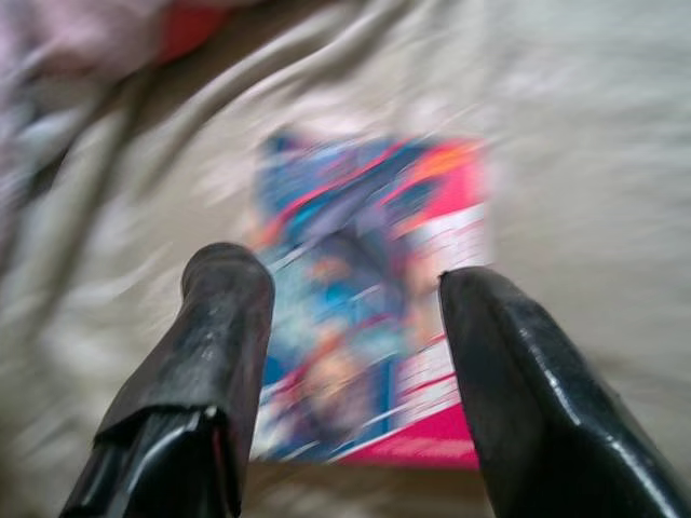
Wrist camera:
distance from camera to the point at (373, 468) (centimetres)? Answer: about 24.0 centimetres
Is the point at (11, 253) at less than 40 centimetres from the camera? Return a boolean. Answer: true
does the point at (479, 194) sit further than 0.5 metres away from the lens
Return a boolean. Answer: false
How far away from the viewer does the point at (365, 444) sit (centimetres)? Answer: about 23.7 centimetres
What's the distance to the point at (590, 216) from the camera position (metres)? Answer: about 0.294 metres
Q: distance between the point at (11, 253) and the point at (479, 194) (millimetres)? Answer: about 300 millimetres
